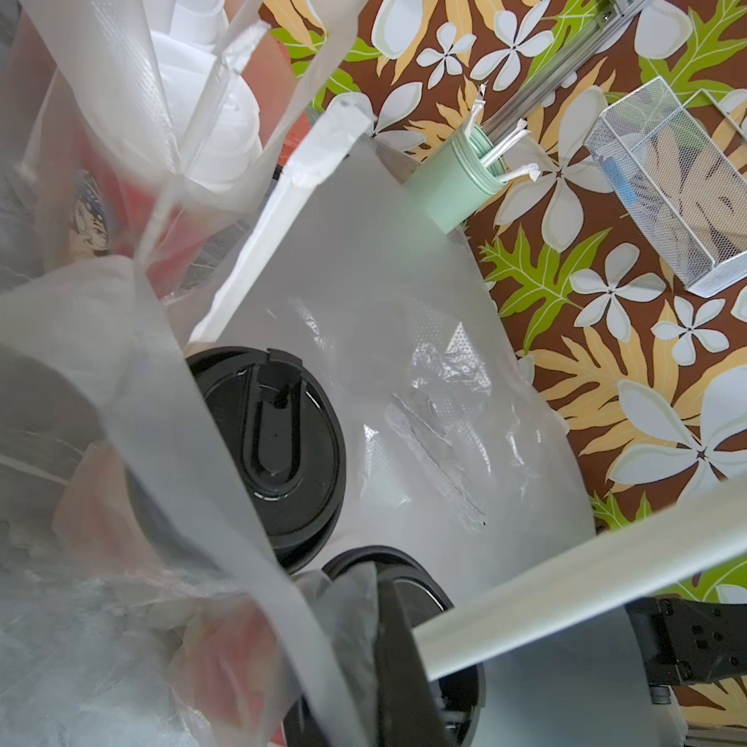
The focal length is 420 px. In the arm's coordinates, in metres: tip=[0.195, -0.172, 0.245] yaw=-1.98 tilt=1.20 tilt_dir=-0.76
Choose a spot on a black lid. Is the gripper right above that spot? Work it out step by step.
Black lid: pixel (266, 400)
Going straight down, the gripper lands at: (105, 648)
Gap right in the image ≈ -0.009 m, ignoring height (the point only appears right of the landing spot because of the viewpoint)
Gap up in the image ≈ 0.069 m
Image right, in the arm's axes = (cos(yaw), sin(yaw)) = (cos(-1.98), sin(-1.98)) = (-0.398, -0.917)
Image up, in the arm's axes = (-sin(yaw), cos(yaw)) = (0.917, -0.398)
Move = gap right · image right + gap up · image up = -0.009 · (-0.398, -0.917) + 0.069 · (0.917, -0.398) = (0.067, -0.019) m
Goal = tip + move = (0.195, -0.172) + (0.067, -0.019) = (0.262, -0.191) m
Length of the move = √(0.067² + (-0.019)²) = 0.070 m
Lined up (within 0.02 m)? 0.070 ≥ 0.02, so no
